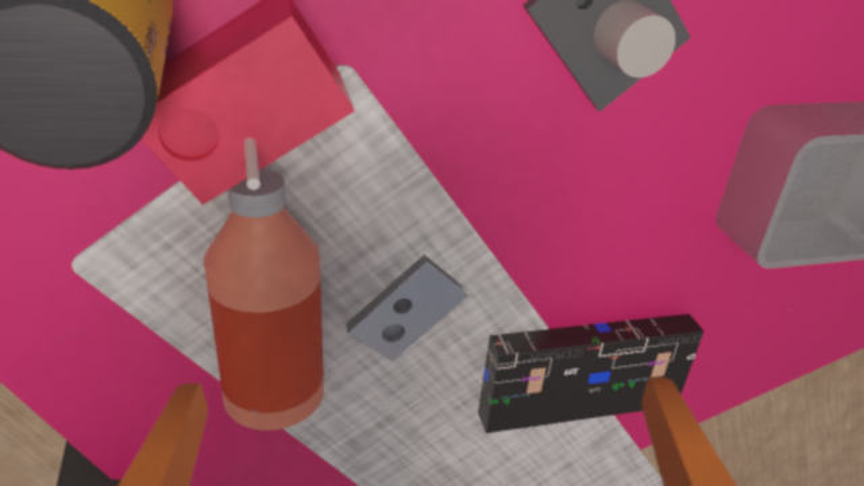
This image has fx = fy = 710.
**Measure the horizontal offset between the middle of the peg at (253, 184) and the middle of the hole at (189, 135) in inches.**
1

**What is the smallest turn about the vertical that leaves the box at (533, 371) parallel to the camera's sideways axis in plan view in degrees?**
4

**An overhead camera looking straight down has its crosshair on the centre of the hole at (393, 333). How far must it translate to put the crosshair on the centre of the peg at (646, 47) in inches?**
10

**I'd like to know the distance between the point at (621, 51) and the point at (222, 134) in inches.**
8

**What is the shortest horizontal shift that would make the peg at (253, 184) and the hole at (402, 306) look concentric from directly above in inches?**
7

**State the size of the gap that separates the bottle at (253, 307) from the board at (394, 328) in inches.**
1

